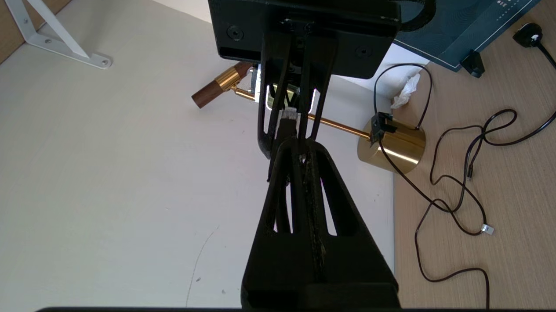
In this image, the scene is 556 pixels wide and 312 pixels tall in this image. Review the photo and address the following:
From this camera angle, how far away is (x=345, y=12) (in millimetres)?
168

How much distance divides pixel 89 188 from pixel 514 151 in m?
0.709

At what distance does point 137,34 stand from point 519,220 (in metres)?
0.861

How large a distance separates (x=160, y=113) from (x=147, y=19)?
31.2cm

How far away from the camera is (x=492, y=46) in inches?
21.70

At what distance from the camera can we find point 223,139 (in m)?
0.647

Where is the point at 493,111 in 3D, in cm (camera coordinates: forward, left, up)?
(49.4, -37.1, 7.7)

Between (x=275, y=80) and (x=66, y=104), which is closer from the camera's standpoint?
(x=275, y=80)

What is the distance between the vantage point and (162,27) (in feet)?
2.496

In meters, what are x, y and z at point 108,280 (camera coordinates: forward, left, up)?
(0.454, 0.274, -0.200)

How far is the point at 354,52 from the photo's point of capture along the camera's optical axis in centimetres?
18.9

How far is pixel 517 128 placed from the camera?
1.442ft

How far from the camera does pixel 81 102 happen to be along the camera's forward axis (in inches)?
23.38

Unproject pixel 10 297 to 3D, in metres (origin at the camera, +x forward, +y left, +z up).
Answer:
(0.412, 0.389, -0.206)

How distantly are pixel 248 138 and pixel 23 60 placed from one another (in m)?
0.496

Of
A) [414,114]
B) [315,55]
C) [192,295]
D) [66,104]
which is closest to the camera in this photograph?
[315,55]

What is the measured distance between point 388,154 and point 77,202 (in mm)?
618

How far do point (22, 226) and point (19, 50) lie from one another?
394 mm

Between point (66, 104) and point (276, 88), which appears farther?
point (66, 104)

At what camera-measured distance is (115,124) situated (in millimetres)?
591

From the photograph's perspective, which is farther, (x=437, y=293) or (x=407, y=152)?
(x=407, y=152)

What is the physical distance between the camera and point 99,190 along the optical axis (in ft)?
1.699

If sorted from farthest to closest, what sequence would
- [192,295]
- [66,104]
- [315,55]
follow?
[66,104]
[192,295]
[315,55]
